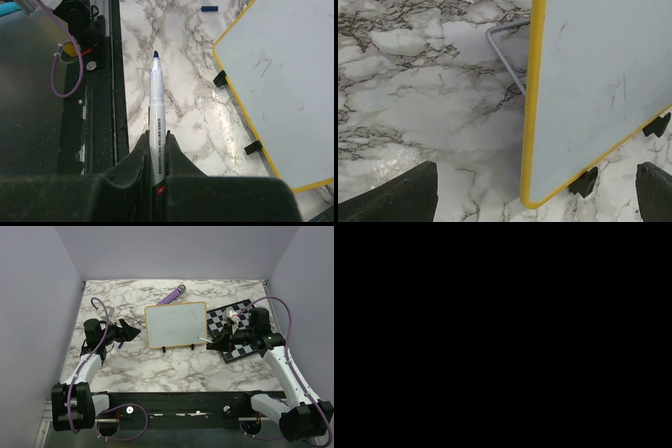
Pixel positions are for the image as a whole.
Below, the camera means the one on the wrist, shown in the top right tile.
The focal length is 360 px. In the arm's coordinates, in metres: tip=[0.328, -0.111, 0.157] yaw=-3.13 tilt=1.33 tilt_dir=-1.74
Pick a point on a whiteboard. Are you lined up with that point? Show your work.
Whiteboard: at (624, 40)
Spot straight below the gripper: (428, 214)
Gap right in the picture ≈ 0.095 m
Gap up in the picture ≈ 0.124 m
Picture right, in the arm's axes = (cos(yaw), sin(yaw)) = (cos(-3.13), sin(-3.13)) = (-1.000, -0.012)
Picture up, in the arm's axes = (-sin(yaw), cos(yaw)) = (0.012, -1.000)
Move = gap right × picture right + gap up × picture up = 0.095 × (-1.000, -0.012) + 0.124 × (0.012, -1.000) = (-0.094, -0.125) m
Goal = tip + move = (0.328, -0.111) + (-0.094, -0.125) = (0.234, -0.236) m
Distance to move = √((-0.094)² + (-0.125)²) = 0.156 m
Lined up (within 0.02 m)? 0.156 ≥ 0.02, so no
